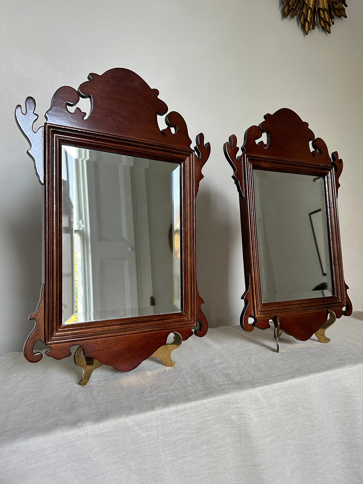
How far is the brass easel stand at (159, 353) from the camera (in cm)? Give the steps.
Endpoints: (75, 364), (182, 342)
True span: about 24.8 cm
Apparent span = sqrt((182 - 75)^2 + (364 - 342)^2) = 109 px
Focal length: about 320 px
Depth = focal length * true span / apparent span = 320 * 24.8 / 109 = 72.8 cm
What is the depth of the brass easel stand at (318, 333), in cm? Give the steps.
Endpoints: (273, 326), (335, 319)
True span: about 18.9 cm
Apparent span = sqrt((335 - 273)^2 + (326 - 319)^2) = 62 px
Depth = focal length * true span / apparent span = 320 * 18.9 / 62 = 97.5 cm
